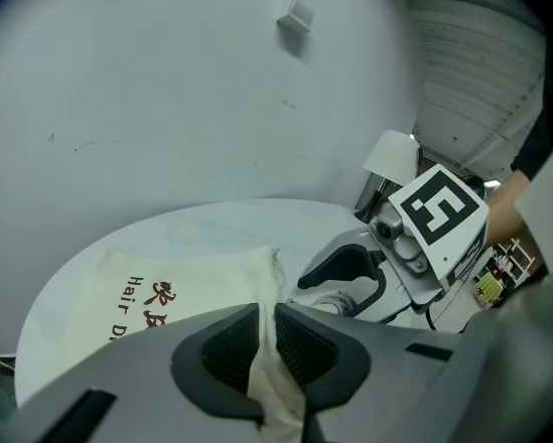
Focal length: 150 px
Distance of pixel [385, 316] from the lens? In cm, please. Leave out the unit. 10.4
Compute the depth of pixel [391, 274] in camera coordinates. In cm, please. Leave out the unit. 12.4
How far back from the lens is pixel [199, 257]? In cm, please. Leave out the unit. 24.8
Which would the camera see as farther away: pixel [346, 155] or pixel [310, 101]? pixel [346, 155]
